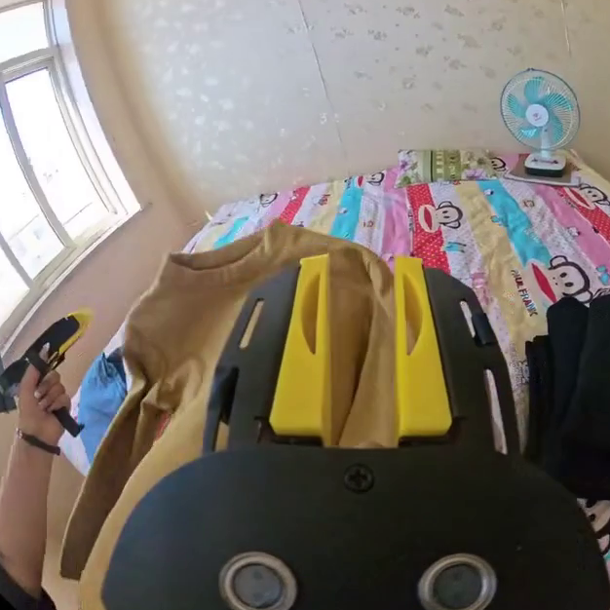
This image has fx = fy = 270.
What's the spatial distance between the bed at [495, 228] and the small fan at [538, 118]?
(A) 53 inches
(B) 26 inches
(C) 109 inches
(D) 226 inches
(B)
What depth would a depth sensor at the camera report for the surface at [115, 212]?
(A) 36 inches
(B) 69 inches
(C) 130 inches
(B)
Is the bed at [495, 228] further away from the camera than the surface at [380, 184]?
(A) No
(B) Yes
(A)
How far into the scene is the surface at [453, 44], counting from the camera?
(A) 32 inches
(B) 62 inches
(A)
Can you tell how far the surface at [557, 468] is from the camera?
(A) 10 inches
(B) 6 inches
(A)
Let me know the depth of the small fan at [538, 118].
(A) 28 inches
(B) 16 inches
(C) 8 inches
(D) 5 inches
(A)
Has the surface at [324, 144] got more than 80 inches of space between it and the camera?
(A) Yes
(B) No
(B)
